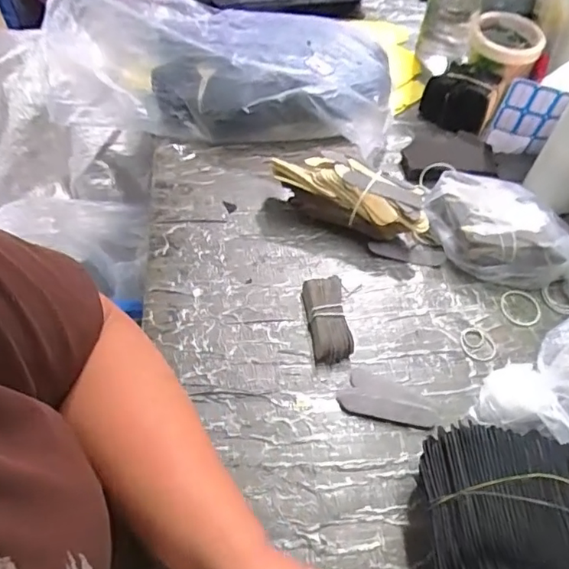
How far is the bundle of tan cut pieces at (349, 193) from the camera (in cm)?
58.0
